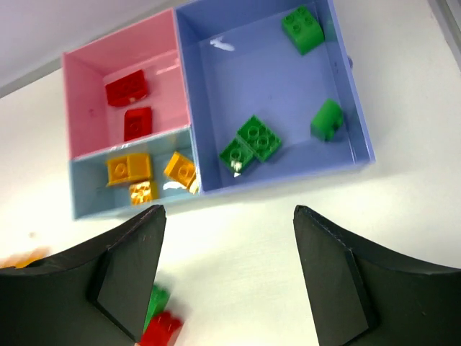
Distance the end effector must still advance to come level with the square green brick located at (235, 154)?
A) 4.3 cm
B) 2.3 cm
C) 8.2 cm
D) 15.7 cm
D
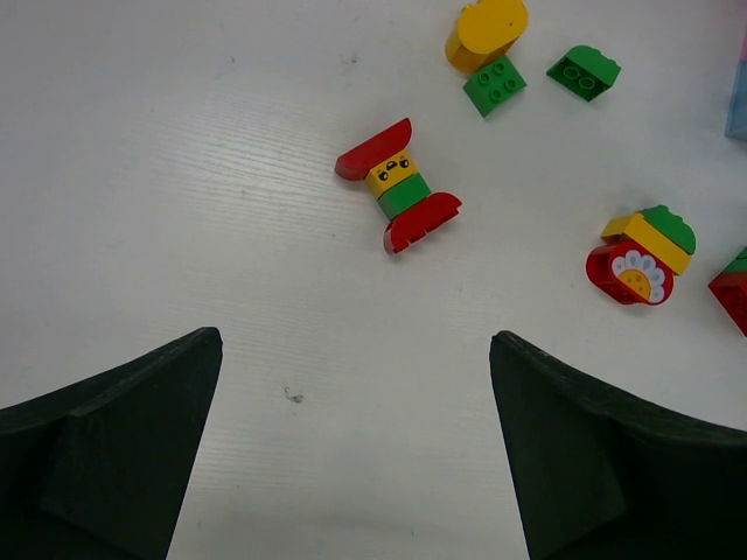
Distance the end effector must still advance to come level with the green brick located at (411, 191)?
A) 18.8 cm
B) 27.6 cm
A
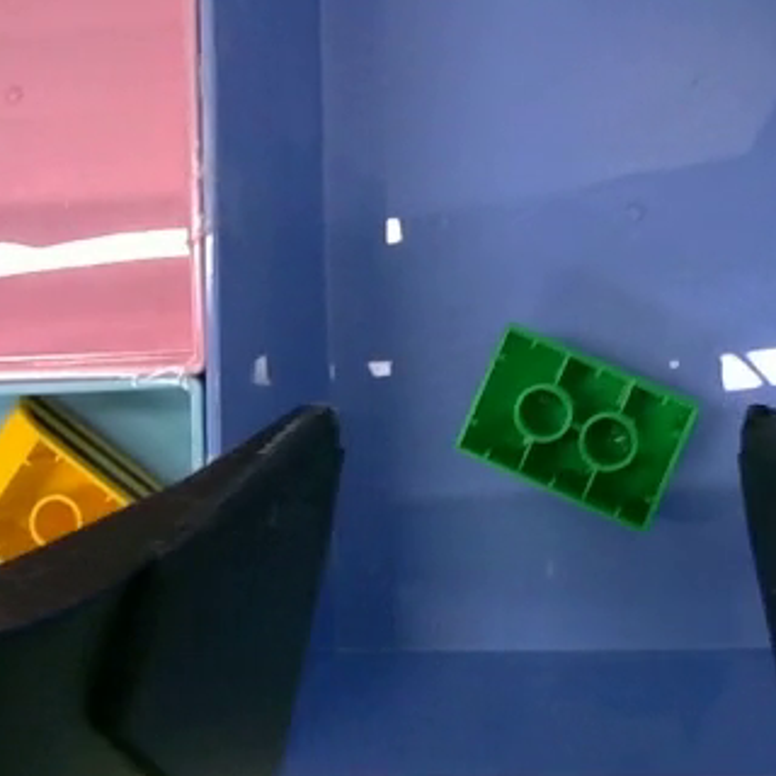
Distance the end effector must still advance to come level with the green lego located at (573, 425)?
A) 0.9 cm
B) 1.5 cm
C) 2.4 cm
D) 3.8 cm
D
